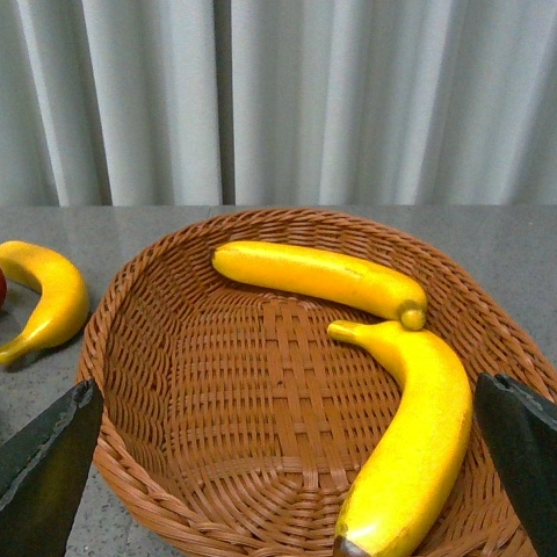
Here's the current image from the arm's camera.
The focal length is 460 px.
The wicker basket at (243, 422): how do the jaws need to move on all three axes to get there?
Left by 0.2 inches, then down by 5.7 inches, then forward by 5.0 inches.

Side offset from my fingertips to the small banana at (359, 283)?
Right by 3.3 inches.

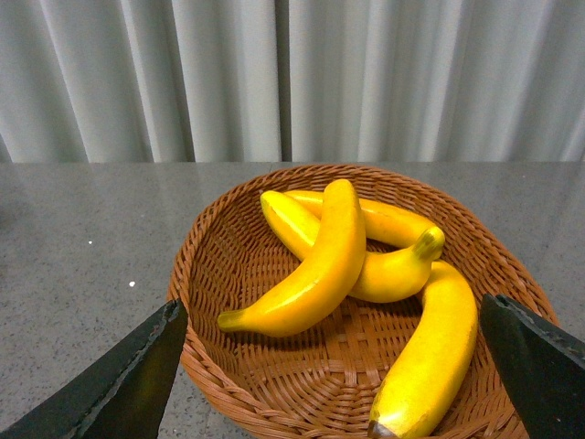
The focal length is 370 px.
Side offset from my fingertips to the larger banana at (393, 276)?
Right by 2.7 inches.

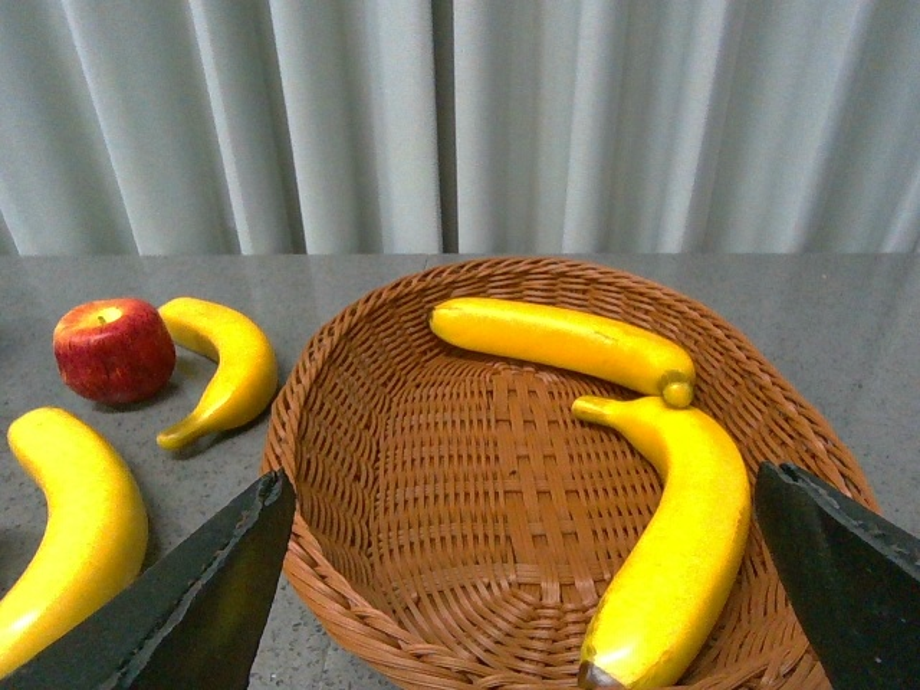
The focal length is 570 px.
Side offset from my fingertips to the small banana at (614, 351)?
Right by 3.4 inches.

